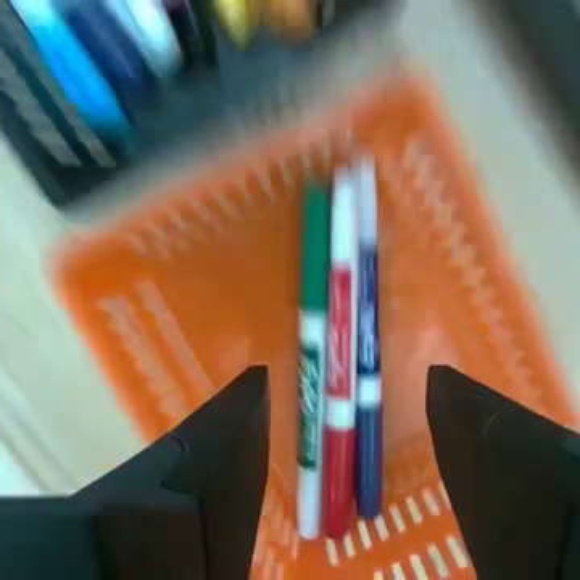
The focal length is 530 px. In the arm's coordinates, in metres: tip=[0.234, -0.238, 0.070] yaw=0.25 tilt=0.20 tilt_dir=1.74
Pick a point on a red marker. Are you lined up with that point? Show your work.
Red marker: at (340, 408)
Going straight down, the gripper lands at: (325, 311)
Error right in the picture ~ 0.006 m
Error up in the picture ~ -0.034 m
Picture right, in the arm's axes = (cos(yaw), sin(yaw)) = (cos(0.25), sin(0.25)) = (0.969, 0.247)
Picture up, in the arm's axes = (-sin(yaw), cos(yaw)) = (-0.247, 0.969)
Move = error right * picture right + error up * picture up = 0.006 * (0.969, 0.247) + (-0.034) * (-0.247, 0.969) = (0.014, -0.031) m
Goal = tip + move = (0.234, -0.238) + (0.014, -0.031) = (0.248, -0.269) m
Length of the move = sqrt(0.014**2 + (-0.031)**2) = 0.034 m
Lined up (within 0.02 m)? 0.034 >= 0.02, so no
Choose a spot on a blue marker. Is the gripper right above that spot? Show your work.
Blue marker: at (369, 377)
Going straight down, the gripper lands at: (325, 311)
Error right in the picture ~ 0.016 m
Error up in the picture ~ -0.025 m
Picture right, in the arm's axes = (cos(yaw), sin(yaw)) = (cos(0.25), sin(0.25)) = (0.969, 0.247)
Picture up, in the arm's axes = (-sin(yaw), cos(yaw)) = (-0.247, 0.969)
Move = error right * picture right + error up * picture up = 0.016 * (0.969, 0.247) + (-0.025) * (-0.247, 0.969) = (0.022, -0.020) m
Goal = tip + move = (0.234, -0.238) + (0.022, -0.020) = (0.256, -0.258) m
Length of the move = sqrt(0.022**2 + (-0.020)**2) = 0.030 m
Lined up (within 0.02 m)? 0.030 >= 0.02, so no
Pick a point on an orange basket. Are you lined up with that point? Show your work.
Orange basket: at (179, 281)
Going straight down, the gripper lands at: (325, 311)
Error right in the picture ~ -0.053 m
Error up in the picture ~ 0.009 m
Picture right, in the arm's axes = (cos(yaw), sin(yaw)) = (cos(0.25), sin(0.25)) = (0.969, 0.247)
Picture up, in the arm's axes = (-sin(yaw), cos(yaw)) = (-0.247, 0.969)
Move = error right * picture right + error up * picture up = -0.053 * (0.969, 0.247) + 0.009 * (-0.247, 0.969) = (-0.054, -0.004) m
Goal = tip + move = (0.234, -0.238) + (-0.054, -0.004) = (0.180, -0.242) m
Length of the move = sqrt((-0.054)**2 + (-0.004)**2) = 0.054 m
Lined up (within 0.02 m)? 0.054 >= 0.02, so no
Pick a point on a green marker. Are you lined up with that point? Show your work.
Green marker: at (316, 198)
Going straight down, the gripper lands at: (325, 311)
Error right in the picture ~ -0.002 m
Error up in the picture ~ 0.039 m
Picture right, in the arm's axes = (cos(yaw), sin(yaw)) = (cos(0.25), sin(0.25)) = (0.969, 0.247)
Picture up, in the arm's axes = (-sin(yaw), cos(yaw)) = (-0.247, 0.969)
Move = error right * picture right + error up * picture up = -0.002 * (0.969, 0.247) + 0.039 * (-0.247, 0.969) = (-0.012, 0.037) m
Goal = tip + move = (0.234, -0.238) + (-0.012, 0.037) = (0.222, -0.201) m
Length of the move = sqrt((-0.012)**2 + 0.037**2) = 0.039 m
Lined up (within 0.02 m)? 0.039 >= 0.02, so no
